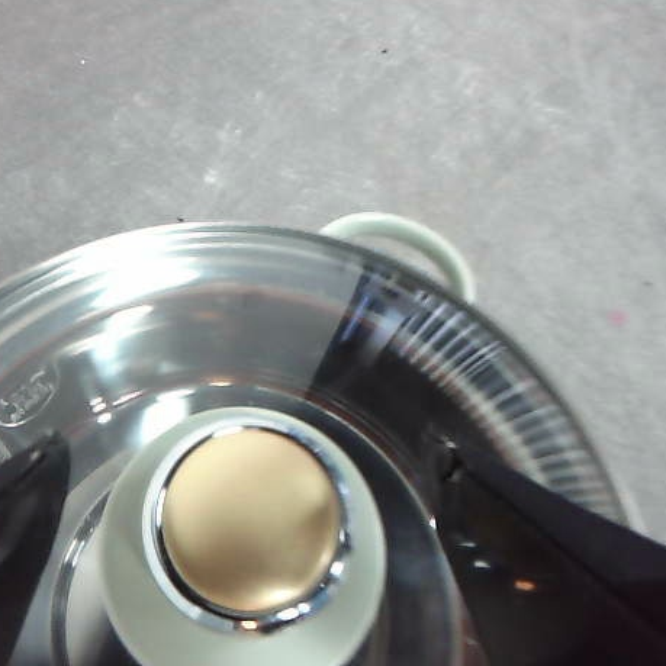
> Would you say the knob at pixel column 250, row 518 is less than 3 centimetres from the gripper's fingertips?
yes
